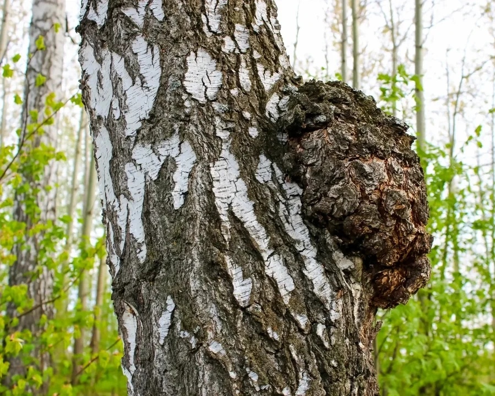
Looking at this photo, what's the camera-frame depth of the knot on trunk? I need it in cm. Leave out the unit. 73.0
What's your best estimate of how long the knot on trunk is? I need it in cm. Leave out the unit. 29.0
